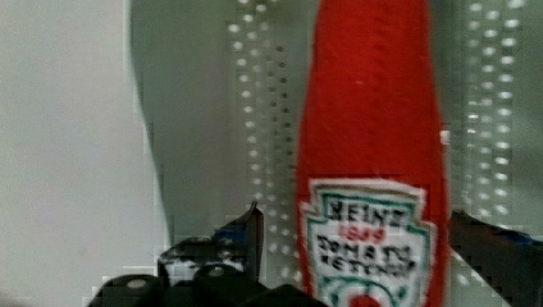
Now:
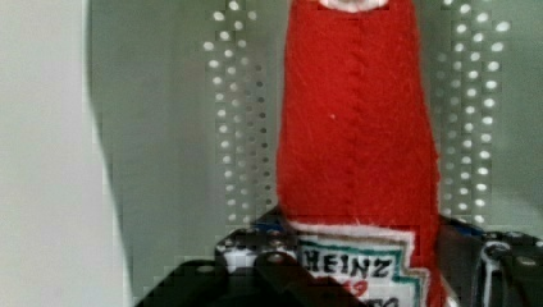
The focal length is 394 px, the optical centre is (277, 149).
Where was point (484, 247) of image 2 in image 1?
on the gripper
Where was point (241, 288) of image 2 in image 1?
on the gripper
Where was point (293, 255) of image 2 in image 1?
on the gripper
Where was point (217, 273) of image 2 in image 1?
on the gripper
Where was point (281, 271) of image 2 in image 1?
on the gripper
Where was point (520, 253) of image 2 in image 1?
on the gripper
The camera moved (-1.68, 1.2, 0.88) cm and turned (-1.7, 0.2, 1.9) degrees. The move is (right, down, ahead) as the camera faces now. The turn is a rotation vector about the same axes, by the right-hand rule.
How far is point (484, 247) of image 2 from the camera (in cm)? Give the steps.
Match in image 1: it moves with the camera, so can't triangulate
Estimated depth ≈ 12.2 cm
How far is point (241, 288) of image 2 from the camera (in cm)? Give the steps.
Match in image 1: it moves with the camera, so can't triangulate
Estimated depth ≈ 10.5 cm
